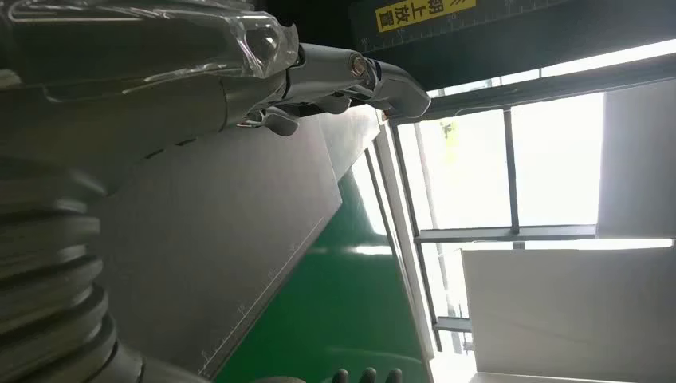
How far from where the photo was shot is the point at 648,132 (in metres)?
2.09

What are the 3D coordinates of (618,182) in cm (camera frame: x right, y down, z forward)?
(185.5, -8.0, 226.0)

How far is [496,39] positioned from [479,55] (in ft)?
0.06

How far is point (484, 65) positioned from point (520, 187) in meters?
3.02

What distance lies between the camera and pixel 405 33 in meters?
0.34

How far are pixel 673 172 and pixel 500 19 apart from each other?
103.85 inches

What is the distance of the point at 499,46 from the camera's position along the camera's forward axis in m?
0.31

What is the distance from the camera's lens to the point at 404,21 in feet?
1.09

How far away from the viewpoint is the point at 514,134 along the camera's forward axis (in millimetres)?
2813

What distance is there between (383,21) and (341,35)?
46 millimetres

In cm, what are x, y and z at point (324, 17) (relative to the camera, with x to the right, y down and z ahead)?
(-1.4, -18.4, 35.8)

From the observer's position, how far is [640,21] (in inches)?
10.52

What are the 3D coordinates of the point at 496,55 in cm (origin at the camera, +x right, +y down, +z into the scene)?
(14.6, -12.8, 31.7)

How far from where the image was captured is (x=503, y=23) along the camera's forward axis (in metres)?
0.30

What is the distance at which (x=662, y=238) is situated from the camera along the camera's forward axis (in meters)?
2.28

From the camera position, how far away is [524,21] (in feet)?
0.97
